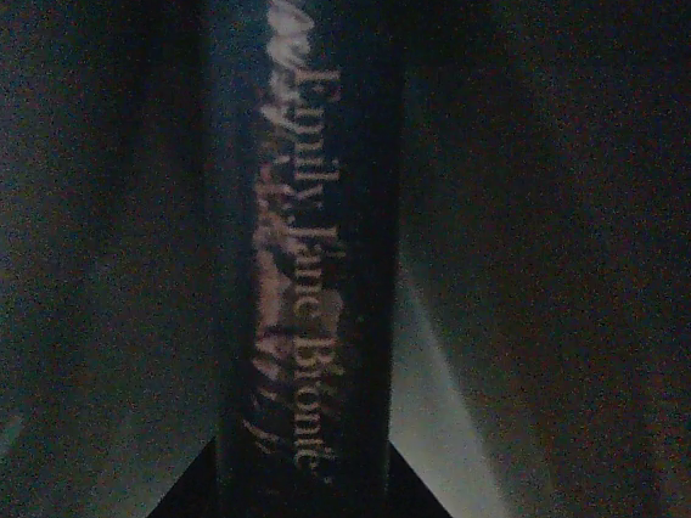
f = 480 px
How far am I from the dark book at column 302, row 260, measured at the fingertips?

Around 0.057 metres to the dark book at column 302, row 260.

